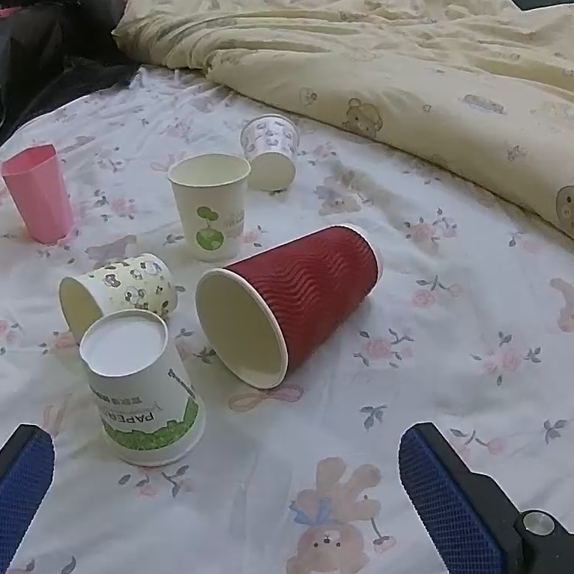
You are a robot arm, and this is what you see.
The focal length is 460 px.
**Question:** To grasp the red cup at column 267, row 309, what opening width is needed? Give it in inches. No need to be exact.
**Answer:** ~3 inches

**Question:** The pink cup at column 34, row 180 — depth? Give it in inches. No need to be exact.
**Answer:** ~17 inches

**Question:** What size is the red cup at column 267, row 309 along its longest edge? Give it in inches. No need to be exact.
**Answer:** ~5 inches

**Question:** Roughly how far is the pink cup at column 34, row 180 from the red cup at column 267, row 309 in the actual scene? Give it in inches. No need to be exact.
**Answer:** ~12 inches

